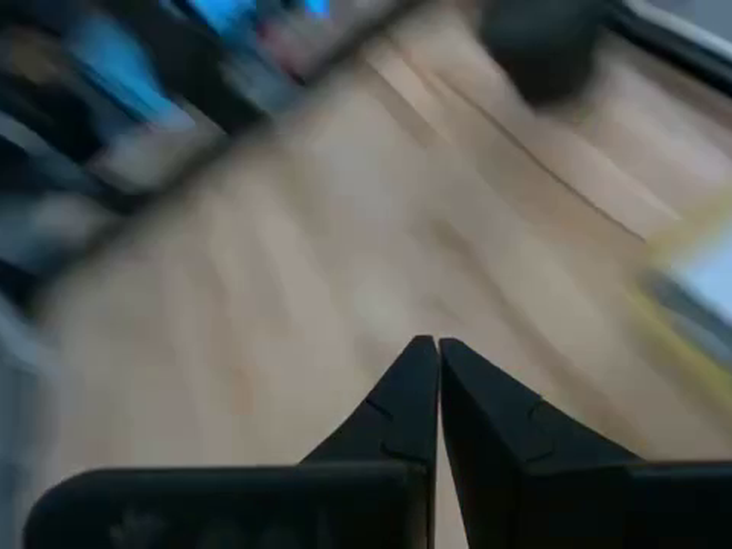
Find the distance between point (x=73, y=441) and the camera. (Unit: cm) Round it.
The camera is 51 cm from point (x=73, y=441).
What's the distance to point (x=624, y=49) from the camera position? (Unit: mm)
It's roughly 419 mm from the lens.
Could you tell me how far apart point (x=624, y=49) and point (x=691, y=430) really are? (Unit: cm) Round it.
That's roughly 33 cm.
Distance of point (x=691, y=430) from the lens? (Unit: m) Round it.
It's about 0.27 m away.
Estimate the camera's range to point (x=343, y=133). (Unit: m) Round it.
Depth: 0.55 m.
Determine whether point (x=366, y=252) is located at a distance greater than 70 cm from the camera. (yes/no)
no
